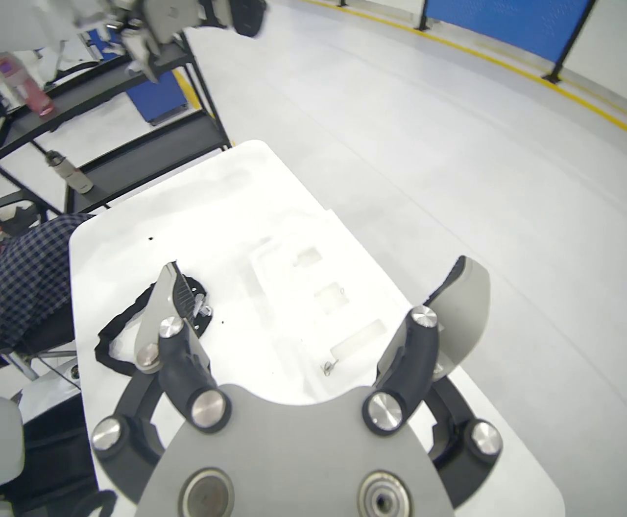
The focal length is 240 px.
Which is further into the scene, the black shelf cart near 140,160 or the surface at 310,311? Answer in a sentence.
Between the black shelf cart near 140,160 and the surface at 310,311, the one lying at greater depth is the black shelf cart near 140,160.

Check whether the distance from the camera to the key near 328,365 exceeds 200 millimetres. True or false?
true

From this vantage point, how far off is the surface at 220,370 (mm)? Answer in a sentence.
From the lens, the surface at 220,370 is about 399 millimetres away.

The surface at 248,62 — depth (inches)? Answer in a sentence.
In this image, the depth of the surface at 248,62 is roughly 93.3 inches.

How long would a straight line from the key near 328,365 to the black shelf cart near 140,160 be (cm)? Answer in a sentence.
The vector from the key near 328,365 to the black shelf cart near 140,160 has a length of 125.7 centimetres.

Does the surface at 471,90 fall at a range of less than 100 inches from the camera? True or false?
true

